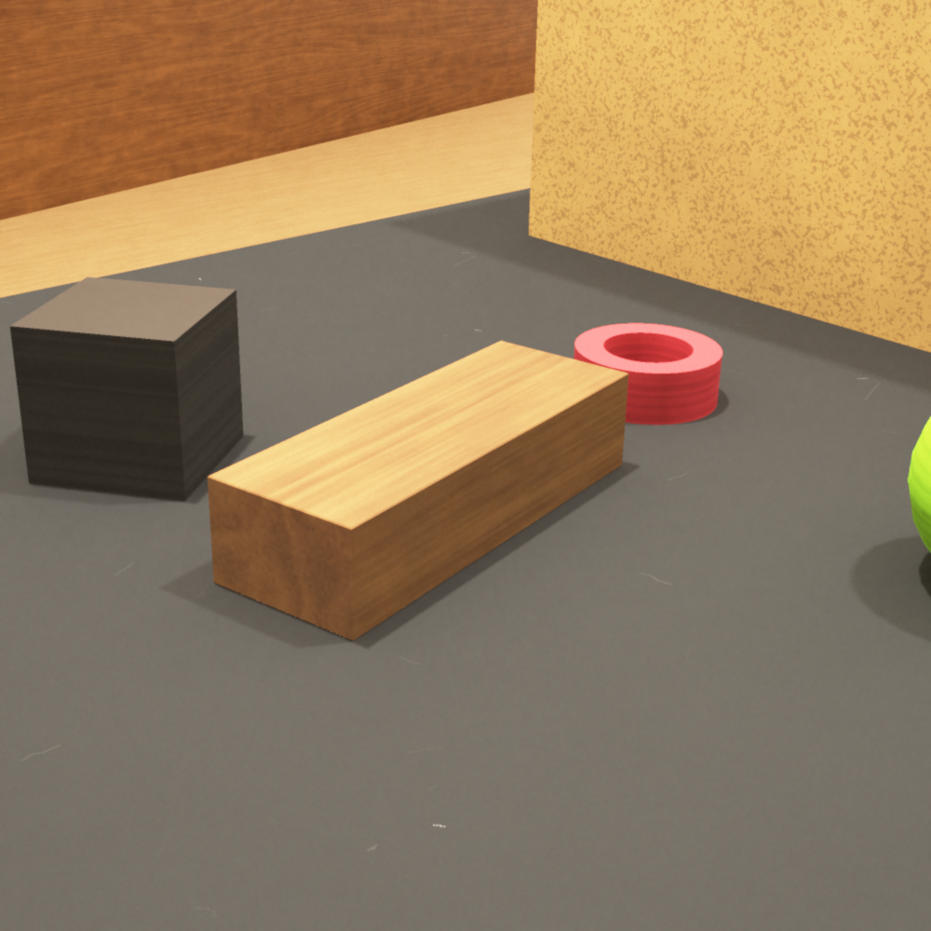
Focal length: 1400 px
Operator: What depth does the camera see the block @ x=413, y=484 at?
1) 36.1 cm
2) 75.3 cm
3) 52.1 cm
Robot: 1) 36.1 cm
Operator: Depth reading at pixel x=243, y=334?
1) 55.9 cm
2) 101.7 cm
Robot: 1) 55.9 cm
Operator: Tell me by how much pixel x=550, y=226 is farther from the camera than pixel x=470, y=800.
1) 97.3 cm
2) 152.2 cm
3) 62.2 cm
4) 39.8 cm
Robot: 4) 39.8 cm
